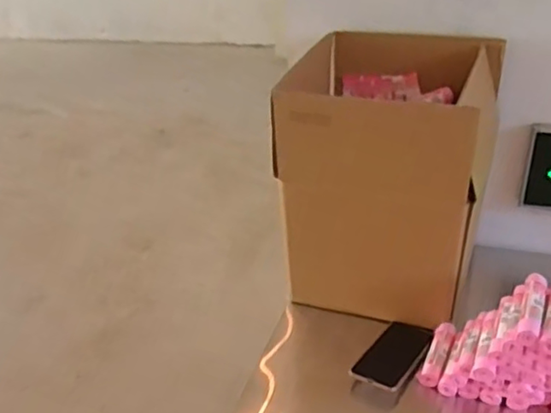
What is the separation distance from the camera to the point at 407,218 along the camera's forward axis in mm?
927

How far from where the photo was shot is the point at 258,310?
2024 mm

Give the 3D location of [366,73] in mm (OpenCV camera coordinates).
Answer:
(162, -227, 1136)

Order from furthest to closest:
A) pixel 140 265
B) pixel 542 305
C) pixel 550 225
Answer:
pixel 140 265 > pixel 550 225 > pixel 542 305

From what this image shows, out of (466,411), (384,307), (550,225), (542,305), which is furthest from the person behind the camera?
(550,225)

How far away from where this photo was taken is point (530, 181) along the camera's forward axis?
111.9 cm

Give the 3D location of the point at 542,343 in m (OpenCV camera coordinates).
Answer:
(0.346, 0.178, 0.762)

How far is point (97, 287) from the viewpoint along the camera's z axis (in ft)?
6.904

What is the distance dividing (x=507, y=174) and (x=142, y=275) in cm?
140.5

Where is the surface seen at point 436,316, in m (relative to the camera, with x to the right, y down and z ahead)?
(0.273, 0.186, 1.001)

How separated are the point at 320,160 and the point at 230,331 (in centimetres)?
115.8

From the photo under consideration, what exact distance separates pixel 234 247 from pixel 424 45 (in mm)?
1238

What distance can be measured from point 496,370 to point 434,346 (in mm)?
147

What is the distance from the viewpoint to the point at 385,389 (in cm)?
89.9

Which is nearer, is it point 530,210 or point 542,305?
point 542,305

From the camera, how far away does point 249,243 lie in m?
2.166

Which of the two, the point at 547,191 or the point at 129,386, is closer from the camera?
the point at 547,191

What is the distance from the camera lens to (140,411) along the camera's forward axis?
1.550 meters

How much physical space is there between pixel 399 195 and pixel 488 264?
45.7cm

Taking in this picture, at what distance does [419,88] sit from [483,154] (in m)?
0.162

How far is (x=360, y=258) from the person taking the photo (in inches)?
39.36

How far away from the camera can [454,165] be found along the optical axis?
2.790 ft

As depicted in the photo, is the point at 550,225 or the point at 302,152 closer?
the point at 302,152
